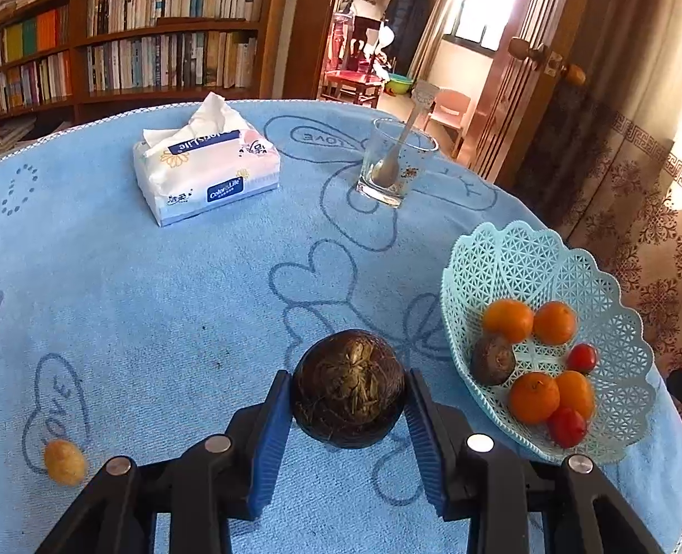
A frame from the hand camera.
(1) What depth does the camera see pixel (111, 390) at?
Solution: 17.0 cm.
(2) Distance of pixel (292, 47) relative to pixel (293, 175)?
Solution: 109.1 cm.
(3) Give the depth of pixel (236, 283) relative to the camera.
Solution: 24.4 cm.
